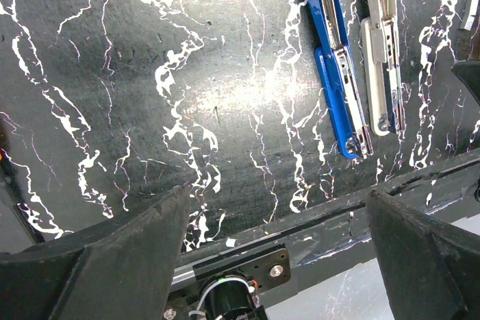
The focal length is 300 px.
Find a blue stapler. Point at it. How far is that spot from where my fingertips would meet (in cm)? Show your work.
Where the fingertips would meet: at (276, 193), depth: about 14.9 cm
Blue stapler: at (332, 53), depth: about 30.7 cm
Ahead = object depth - fingertip depth = 30.7 - 14.9 = 15.8 cm
Right of the fingertips: about 5.5 cm
Down from the fingertips: about -12.7 cm
Straight-line distance = sqrt(ahead^2 + right^2 + down^2) = sqrt(15.8^2 + 5.5^2 + (-12.7)^2) = 21.0 cm
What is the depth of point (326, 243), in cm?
46.1
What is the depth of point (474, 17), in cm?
39.7
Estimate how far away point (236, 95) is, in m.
0.309
